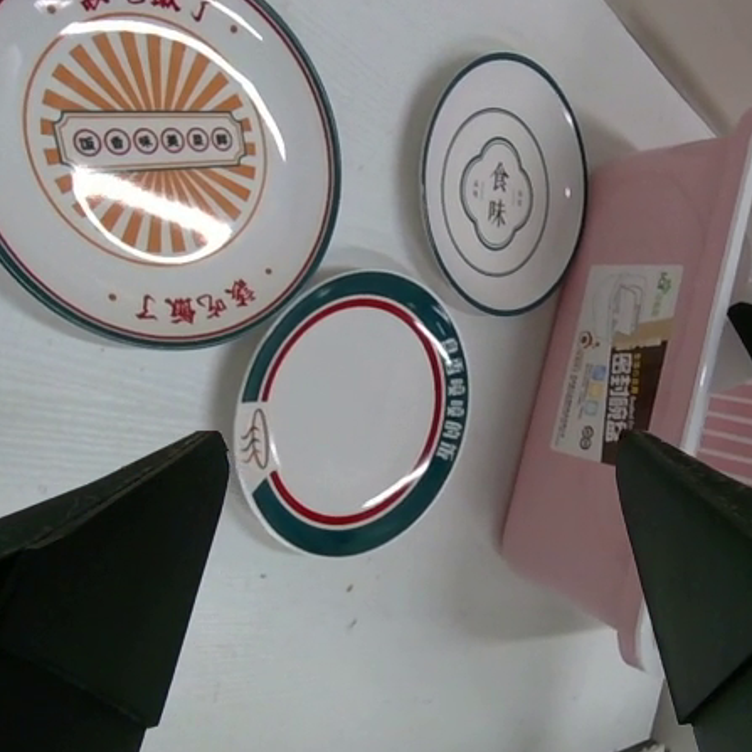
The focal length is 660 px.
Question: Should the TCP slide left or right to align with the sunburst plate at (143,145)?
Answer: Confirmed: left.

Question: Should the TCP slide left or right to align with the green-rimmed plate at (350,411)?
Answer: Confirmed: left.

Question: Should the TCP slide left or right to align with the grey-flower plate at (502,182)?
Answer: Confirmed: right.

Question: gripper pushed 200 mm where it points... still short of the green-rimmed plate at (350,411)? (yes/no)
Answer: no

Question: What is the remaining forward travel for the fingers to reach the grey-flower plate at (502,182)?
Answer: 323 mm from the fingertips.

